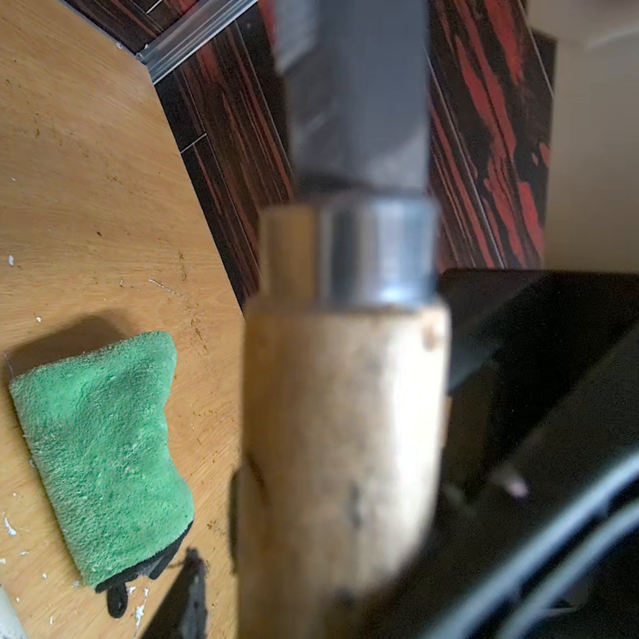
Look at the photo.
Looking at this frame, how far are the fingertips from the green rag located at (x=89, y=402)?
The straight-line distance between the gripper tips and the green rag located at (x=89, y=402) is 20.3 cm.
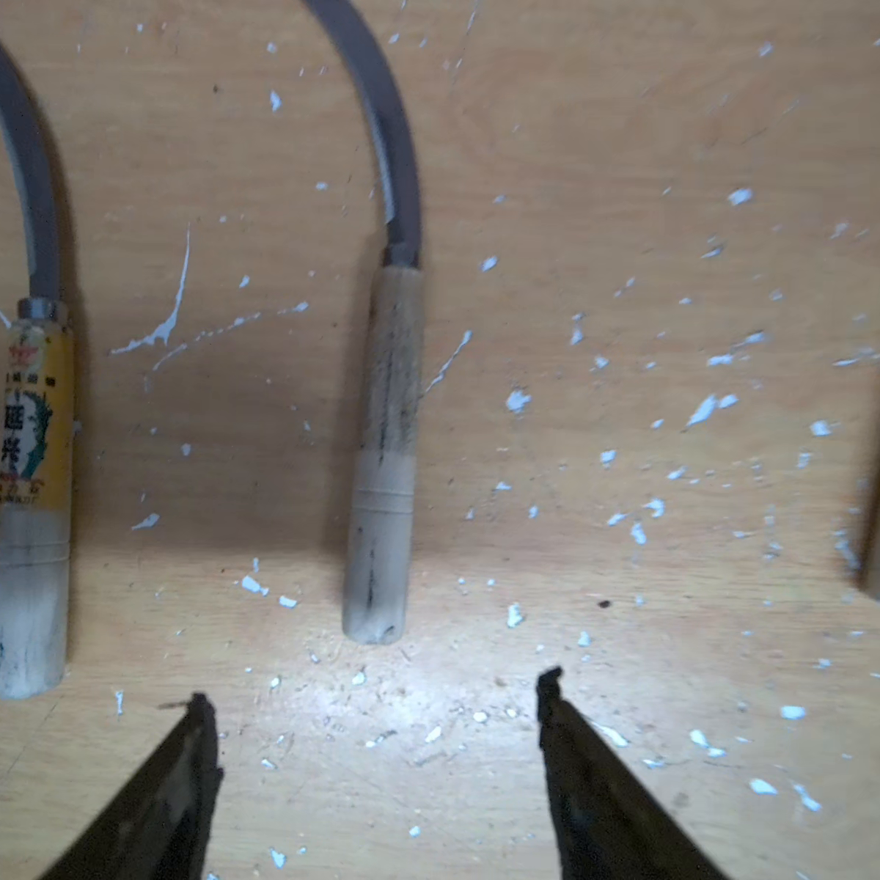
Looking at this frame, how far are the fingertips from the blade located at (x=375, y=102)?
The straight-line distance between the gripper tips and the blade located at (x=375, y=102) is 20.1 cm.
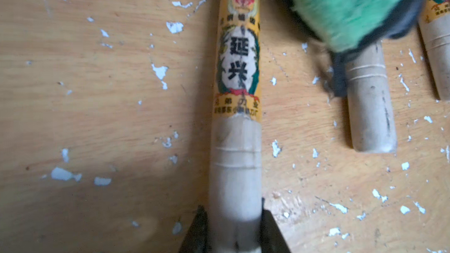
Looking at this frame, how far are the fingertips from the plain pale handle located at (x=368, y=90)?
The straight-line distance between the gripper tips and the plain pale handle located at (x=368, y=90) is 10.7 cm.
